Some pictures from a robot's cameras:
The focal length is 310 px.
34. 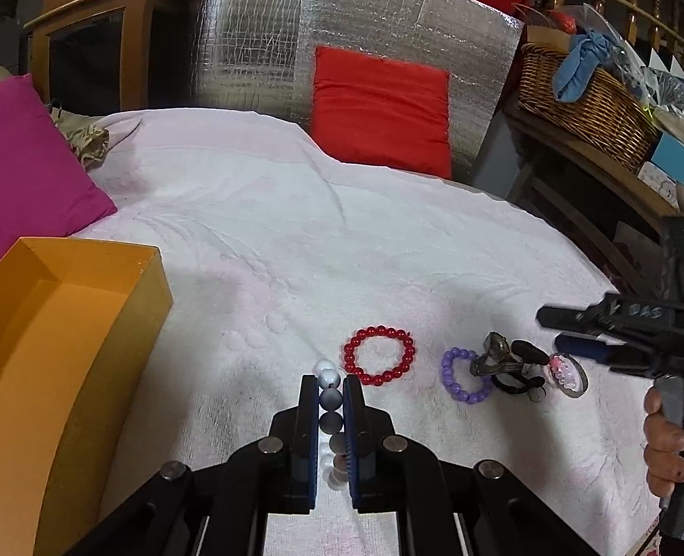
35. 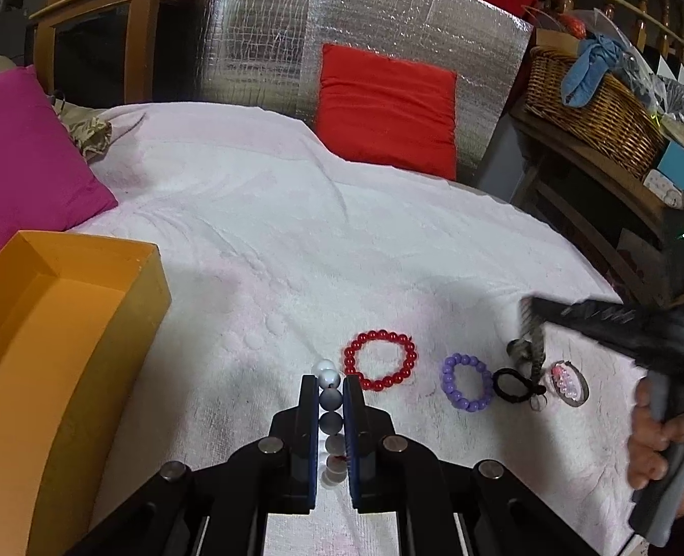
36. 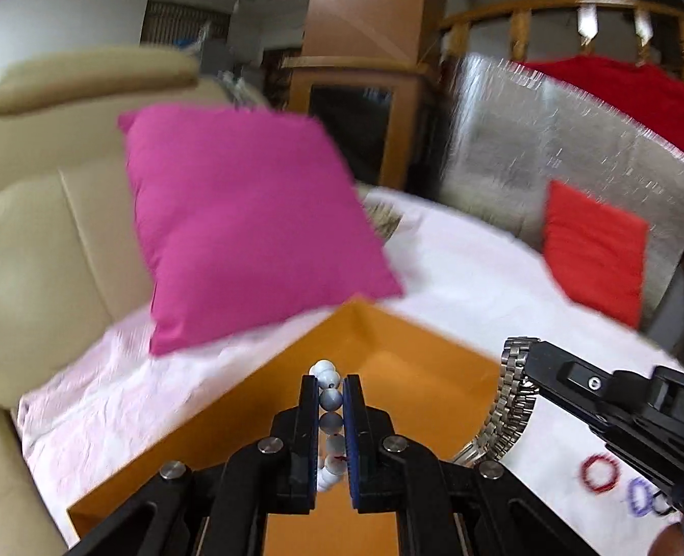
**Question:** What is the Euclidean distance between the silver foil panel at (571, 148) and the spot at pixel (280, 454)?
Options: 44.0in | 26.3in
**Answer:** 44.0in

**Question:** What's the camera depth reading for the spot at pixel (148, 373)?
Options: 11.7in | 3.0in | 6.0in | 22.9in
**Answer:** 11.7in

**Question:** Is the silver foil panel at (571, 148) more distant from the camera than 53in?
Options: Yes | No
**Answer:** No

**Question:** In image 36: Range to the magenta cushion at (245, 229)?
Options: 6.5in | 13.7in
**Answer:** 13.7in

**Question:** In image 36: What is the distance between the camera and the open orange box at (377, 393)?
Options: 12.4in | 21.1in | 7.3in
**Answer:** 12.4in

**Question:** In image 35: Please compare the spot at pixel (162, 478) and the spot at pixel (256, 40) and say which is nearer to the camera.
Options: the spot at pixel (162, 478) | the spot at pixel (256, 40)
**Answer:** the spot at pixel (162, 478)

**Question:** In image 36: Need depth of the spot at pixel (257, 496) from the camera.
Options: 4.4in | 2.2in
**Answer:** 2.2in

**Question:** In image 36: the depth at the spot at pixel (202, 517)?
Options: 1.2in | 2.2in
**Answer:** 2.2in

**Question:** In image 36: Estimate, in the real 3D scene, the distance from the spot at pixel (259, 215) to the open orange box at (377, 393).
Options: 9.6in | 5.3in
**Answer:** 9.6in

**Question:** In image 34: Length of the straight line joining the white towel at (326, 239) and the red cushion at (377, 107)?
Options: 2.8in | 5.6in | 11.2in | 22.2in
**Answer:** 22.2in

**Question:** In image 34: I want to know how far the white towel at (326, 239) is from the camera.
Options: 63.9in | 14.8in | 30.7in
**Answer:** 14.8in

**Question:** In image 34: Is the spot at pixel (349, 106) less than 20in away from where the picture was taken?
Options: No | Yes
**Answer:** No

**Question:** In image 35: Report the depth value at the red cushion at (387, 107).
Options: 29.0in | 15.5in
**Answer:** 29.0in

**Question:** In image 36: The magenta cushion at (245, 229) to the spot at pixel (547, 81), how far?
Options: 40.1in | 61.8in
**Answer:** 40.1in

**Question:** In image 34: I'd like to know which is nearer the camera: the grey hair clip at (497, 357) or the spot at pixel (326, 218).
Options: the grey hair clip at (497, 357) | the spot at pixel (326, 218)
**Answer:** the grey hair clip at (497, 357)

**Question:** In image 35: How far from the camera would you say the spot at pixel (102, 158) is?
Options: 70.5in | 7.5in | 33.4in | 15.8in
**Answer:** 15.8in

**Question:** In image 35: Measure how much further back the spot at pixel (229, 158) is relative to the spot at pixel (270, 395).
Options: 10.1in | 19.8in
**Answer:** 10.1in

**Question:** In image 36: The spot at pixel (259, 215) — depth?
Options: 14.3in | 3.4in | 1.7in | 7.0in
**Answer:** 14.3in

